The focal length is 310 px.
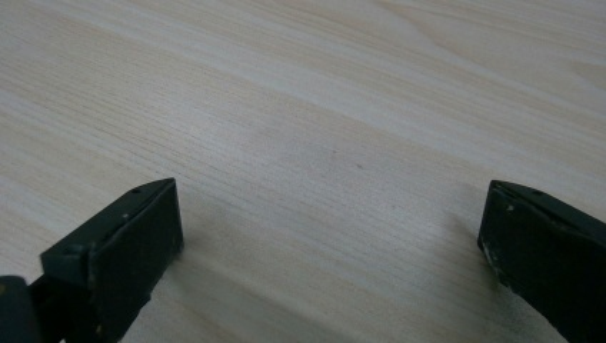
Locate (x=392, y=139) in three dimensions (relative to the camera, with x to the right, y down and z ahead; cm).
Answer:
(3.4, -1.2, 11.6)

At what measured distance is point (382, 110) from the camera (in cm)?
12.2

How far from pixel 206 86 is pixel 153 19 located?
5.1 cm

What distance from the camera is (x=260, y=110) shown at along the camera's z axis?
121mm

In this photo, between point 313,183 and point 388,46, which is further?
point 388,46

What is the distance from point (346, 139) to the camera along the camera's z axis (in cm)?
11.6

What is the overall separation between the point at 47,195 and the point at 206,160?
0.054m

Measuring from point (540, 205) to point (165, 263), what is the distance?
0.292ft

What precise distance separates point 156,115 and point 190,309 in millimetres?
73

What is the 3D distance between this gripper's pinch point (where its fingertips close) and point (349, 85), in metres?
0.046

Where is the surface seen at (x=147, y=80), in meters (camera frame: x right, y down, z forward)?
(-0.064, -0.037, 0.128)

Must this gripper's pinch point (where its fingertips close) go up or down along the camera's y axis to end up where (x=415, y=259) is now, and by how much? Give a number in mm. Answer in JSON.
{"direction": "down", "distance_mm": 21}

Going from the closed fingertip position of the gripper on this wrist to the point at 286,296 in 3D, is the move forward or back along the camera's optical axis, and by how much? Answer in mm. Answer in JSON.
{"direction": "back", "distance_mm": 20}

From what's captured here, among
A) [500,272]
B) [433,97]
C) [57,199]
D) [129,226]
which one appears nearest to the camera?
[129,226]

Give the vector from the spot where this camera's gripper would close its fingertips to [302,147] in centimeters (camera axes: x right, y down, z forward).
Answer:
(-0.9, -1.5, 0.2)

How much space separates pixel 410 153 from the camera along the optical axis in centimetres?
11.3

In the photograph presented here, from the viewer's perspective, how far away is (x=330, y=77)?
129 mm

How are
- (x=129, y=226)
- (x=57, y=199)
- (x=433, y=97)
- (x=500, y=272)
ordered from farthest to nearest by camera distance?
(x=433, y=97)
(x=57, y=199)
(x=500, y=272)
(x=129, y=226)

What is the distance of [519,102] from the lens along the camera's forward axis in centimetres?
12.4

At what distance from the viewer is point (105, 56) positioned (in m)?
0.134

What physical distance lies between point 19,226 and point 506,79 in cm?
18.8

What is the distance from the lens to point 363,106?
4.82 inches

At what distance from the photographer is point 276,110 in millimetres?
121

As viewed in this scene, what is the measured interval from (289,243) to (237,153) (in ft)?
0.124

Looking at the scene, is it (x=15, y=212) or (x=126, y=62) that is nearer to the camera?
(x=15, y=212)

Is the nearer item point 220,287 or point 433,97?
point 220,287

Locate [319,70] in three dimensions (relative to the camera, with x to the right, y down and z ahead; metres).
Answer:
(0.007, -0.042, 0.131)
